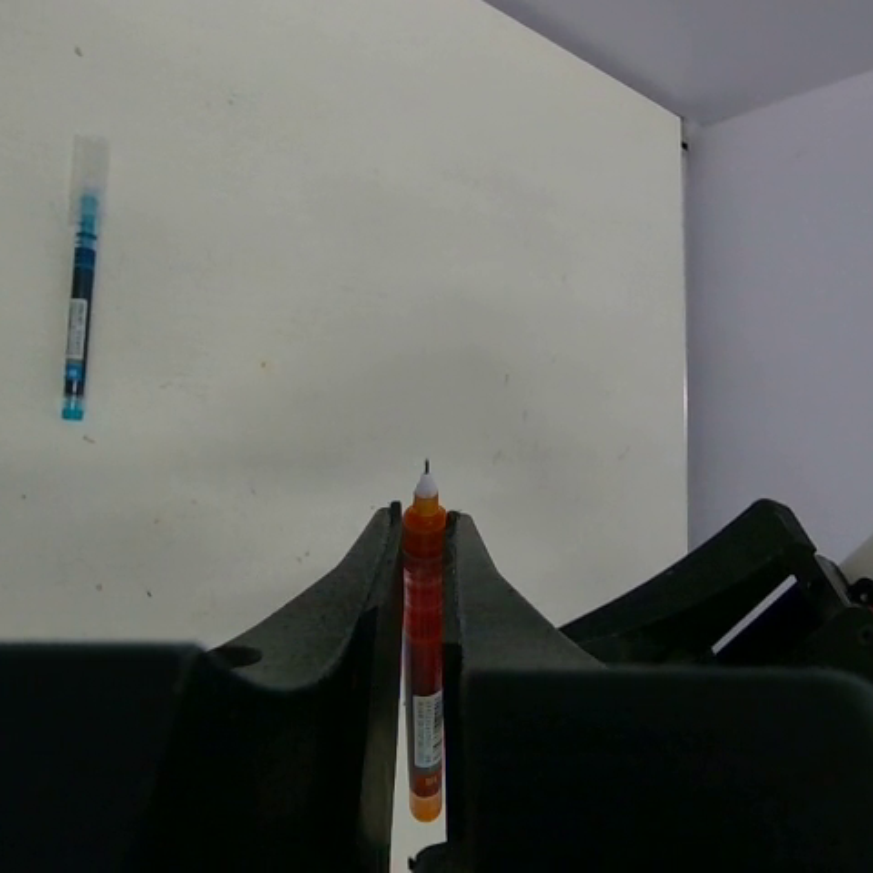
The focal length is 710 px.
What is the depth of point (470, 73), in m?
0.545
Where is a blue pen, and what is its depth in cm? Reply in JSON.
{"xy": [90, 150], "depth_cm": 35.7}
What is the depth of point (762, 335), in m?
0.776
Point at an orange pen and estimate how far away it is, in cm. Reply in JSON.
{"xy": [426, 519], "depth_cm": 13.4}
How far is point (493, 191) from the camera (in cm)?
56.4
